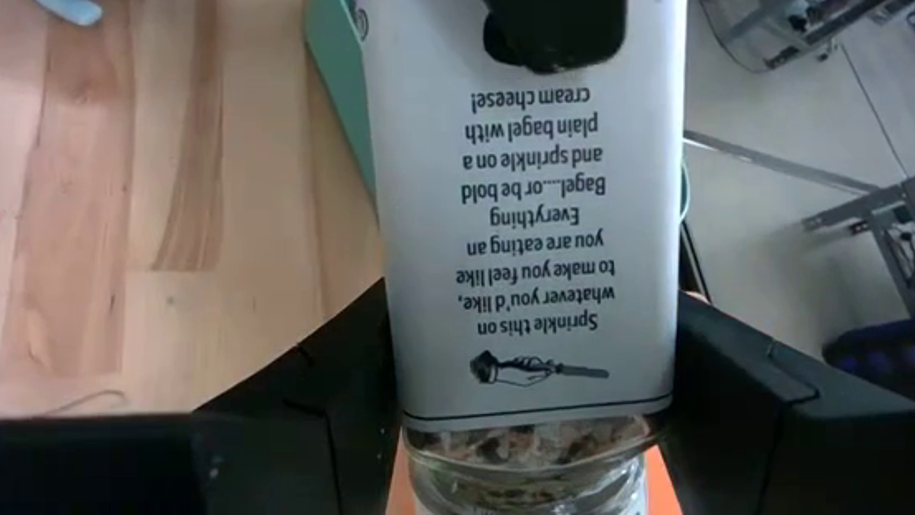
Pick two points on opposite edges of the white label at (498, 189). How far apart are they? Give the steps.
Physical size: about 4.0 cm
Edge pixels: (378, 193), (679, 184)
Size in the image = sqrt((679 - 378)^2 + (193 - 184)^2) = 301 px
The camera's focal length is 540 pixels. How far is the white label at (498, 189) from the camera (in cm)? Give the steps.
Distance from the camera = focal length * physical size / size in the image = 540 * 4.0 / 301 = 7.2 cm
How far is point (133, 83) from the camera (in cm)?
30.1
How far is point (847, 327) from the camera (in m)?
2.634
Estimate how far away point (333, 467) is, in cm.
6.1
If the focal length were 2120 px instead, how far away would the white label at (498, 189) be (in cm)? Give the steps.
Distance from the camera = focal length * physical size / size in the image = 2120 * 4.0 / 301 = 28.2 cm
